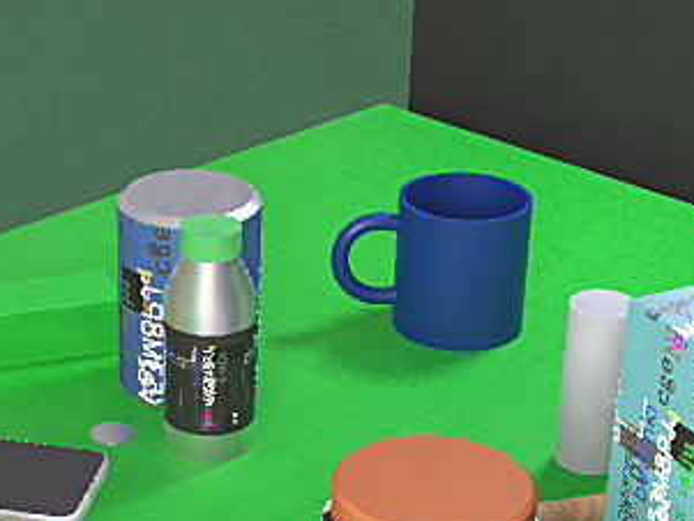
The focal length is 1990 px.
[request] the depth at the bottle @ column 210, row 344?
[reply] approx. 95.8 cm
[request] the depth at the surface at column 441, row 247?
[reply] approx. 108.6 cm
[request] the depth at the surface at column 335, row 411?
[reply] approx. 103.9 cm
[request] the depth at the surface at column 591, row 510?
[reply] approx. 91.3 cm
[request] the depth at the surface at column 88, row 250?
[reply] approx. 121.7 cm
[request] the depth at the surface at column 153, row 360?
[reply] approx. 101.7 cm
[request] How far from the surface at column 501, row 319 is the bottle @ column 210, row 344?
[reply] approx. 21.2 cm
